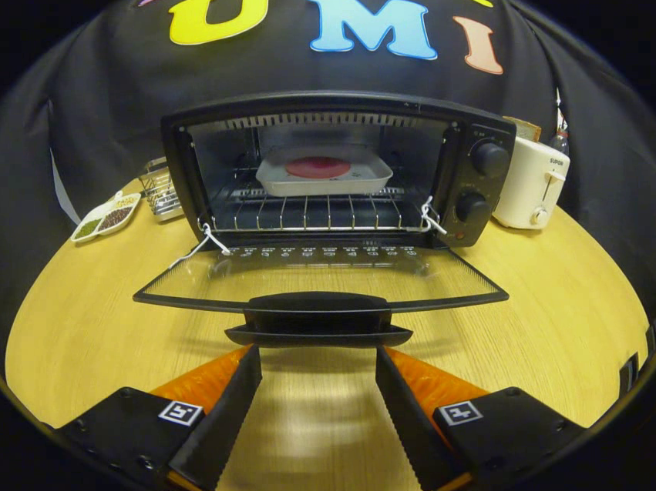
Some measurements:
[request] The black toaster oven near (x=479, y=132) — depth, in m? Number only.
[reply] 0.174
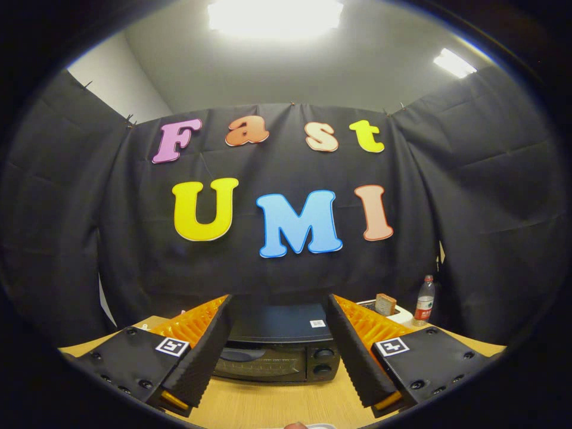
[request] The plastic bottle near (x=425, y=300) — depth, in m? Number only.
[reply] 0.447
